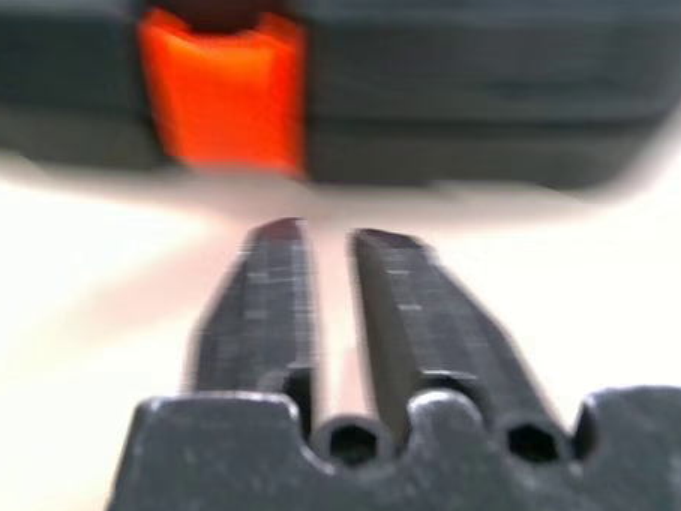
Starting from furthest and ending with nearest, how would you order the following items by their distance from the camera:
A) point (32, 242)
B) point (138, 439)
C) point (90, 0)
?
point (32, 242) > point (90, 0) > point (138, 439)

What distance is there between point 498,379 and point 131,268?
0.09 metres

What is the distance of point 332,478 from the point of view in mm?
50

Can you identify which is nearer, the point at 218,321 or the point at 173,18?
the point at 218,321

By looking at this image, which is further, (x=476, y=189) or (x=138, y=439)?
(x=476, y=189)

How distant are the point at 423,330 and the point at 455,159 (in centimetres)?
6.5

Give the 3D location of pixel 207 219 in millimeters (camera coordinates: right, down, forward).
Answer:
(-29, -8, 129)

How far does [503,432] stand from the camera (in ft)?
0.20

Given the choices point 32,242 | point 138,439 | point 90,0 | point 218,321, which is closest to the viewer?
point 138,439

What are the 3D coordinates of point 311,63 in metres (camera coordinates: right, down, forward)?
(-0.005, -0.034, 0.104)

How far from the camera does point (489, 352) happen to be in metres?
0.07

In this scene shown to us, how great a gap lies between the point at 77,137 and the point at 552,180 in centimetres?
10.6

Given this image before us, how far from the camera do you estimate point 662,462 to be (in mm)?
52

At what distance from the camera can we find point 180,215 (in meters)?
0.13

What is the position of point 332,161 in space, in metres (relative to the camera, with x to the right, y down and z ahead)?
(-0.002, -0.020, 0.125)

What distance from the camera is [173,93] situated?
110 mm

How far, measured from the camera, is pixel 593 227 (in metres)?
0.14

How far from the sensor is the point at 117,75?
10.9 centimetres

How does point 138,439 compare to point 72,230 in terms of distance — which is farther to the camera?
point 72,230

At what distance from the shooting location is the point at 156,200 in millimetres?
132

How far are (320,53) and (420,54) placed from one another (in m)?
0.02

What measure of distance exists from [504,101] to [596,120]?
0.061 feet

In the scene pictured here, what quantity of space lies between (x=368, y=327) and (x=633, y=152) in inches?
3.02
